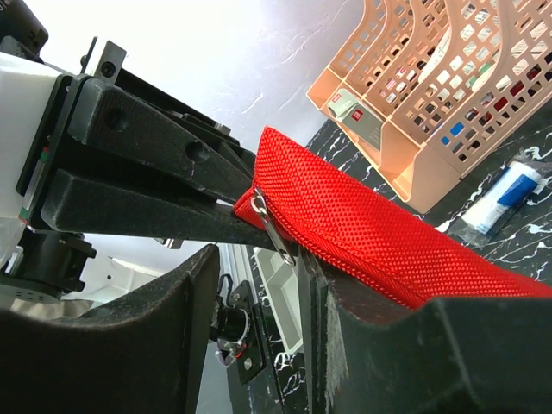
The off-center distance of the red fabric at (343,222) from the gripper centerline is 1.2 inches right.
